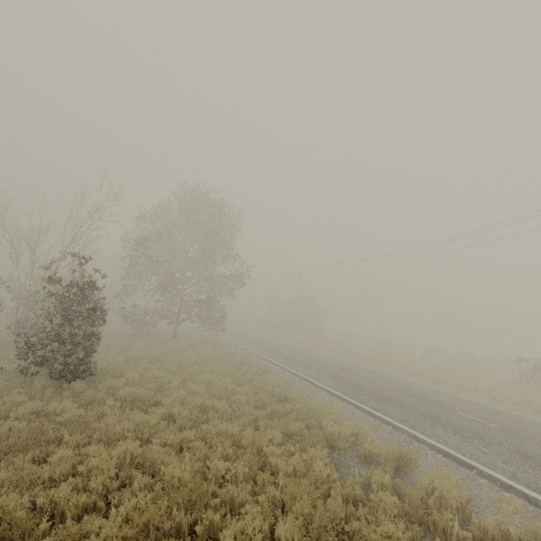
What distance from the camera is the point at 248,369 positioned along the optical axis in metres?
16.0

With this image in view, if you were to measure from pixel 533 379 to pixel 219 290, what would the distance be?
24.0 metres

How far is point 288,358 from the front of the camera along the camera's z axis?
2207 cm

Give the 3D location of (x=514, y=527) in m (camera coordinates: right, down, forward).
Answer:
(4.58, 4.84, 5.42)

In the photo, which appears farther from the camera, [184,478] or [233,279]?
[233,279]

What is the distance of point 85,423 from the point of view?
8.05 m

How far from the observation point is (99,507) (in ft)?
16.3

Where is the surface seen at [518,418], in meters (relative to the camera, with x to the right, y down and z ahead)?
(10.18, 6.12, 11.86)

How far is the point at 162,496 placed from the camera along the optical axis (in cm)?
517

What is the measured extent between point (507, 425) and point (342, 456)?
7579mm

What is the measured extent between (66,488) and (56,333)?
6.70m

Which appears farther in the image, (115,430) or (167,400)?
(167,400)

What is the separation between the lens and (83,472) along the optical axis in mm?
5788

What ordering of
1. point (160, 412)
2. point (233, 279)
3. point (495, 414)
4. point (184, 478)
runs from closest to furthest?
point (184, 478), point (160, 412), point (495, 414), point (233, 279)

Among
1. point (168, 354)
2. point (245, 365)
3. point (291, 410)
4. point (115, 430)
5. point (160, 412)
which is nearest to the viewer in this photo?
point (115, 430)

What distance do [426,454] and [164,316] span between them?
23.7 metres

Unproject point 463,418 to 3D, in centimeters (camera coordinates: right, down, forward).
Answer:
(734, 564, 1095)

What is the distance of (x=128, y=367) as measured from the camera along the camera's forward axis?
45.6 feet

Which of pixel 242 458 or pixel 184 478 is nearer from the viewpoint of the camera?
pixel 184 478

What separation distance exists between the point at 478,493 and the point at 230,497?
18.2 feet

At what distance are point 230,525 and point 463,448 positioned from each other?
295 inches

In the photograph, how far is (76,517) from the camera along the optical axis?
185 inches
